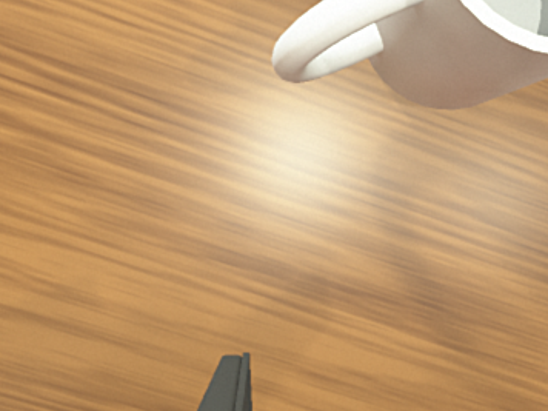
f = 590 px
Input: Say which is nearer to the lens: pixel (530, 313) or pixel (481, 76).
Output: Should be pixel (481, 76).
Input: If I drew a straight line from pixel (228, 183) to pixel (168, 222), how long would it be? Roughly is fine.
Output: I get 3 cm.
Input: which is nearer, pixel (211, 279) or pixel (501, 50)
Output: Pretty sure it's pixel (501, 50).
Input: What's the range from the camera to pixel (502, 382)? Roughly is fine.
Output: Maybe 22 cm.
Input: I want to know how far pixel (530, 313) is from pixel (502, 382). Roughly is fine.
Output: ~3 cm
